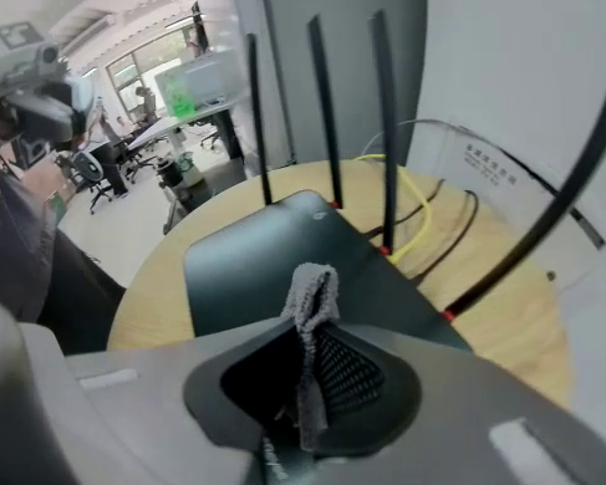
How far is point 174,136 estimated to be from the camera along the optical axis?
876mm

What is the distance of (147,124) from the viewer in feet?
8.304

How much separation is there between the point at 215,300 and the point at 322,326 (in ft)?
0.343

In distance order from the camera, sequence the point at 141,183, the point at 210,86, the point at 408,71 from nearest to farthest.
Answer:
the point at 408,71 < the point at 210,86 < the point at 141,183

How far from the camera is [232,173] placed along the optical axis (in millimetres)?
812

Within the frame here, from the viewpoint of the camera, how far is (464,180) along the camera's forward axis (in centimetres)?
26.1

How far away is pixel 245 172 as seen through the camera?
80.2cm

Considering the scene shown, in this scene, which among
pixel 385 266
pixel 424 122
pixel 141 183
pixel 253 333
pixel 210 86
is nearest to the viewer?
pixel 253 333

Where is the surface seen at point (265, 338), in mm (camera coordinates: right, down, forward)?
(-16, 43, 79)

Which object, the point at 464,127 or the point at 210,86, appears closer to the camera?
the point at 464,127

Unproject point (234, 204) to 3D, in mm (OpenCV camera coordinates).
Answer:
(-116, -63, 302)

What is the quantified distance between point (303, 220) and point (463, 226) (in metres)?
0.220

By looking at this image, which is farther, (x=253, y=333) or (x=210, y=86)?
(x=210, y=86)

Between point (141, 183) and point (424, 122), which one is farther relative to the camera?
point (141, 183)

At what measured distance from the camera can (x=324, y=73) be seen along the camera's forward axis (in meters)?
0.124

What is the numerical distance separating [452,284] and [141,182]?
339.9cm

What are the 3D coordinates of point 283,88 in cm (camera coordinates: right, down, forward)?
(-3.9, -29.2, 29.1)

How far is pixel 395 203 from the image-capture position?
14.1cm

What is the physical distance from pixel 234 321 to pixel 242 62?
1.356ft

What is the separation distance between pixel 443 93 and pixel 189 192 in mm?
905

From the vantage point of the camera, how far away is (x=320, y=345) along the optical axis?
0.326ft

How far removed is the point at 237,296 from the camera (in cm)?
15.4

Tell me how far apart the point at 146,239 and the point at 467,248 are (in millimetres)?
2083
